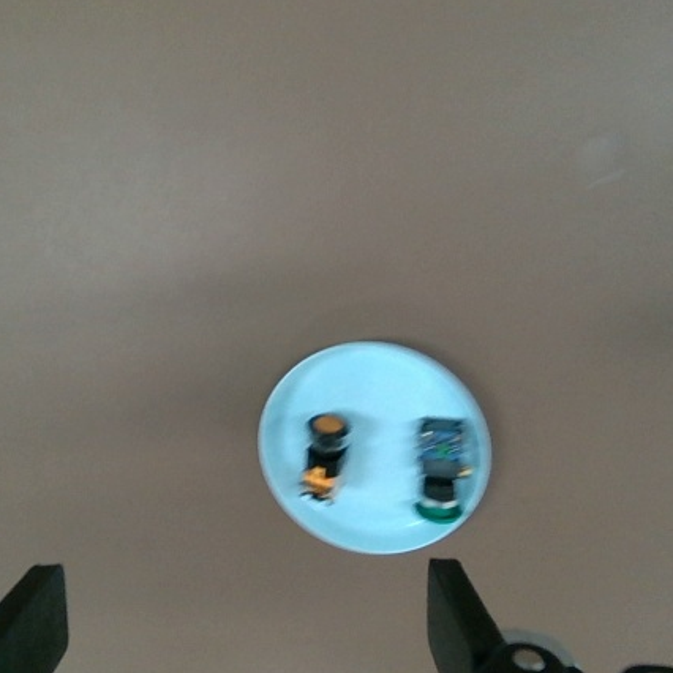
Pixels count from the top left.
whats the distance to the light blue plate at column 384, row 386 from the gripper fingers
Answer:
33.8 centimeters.
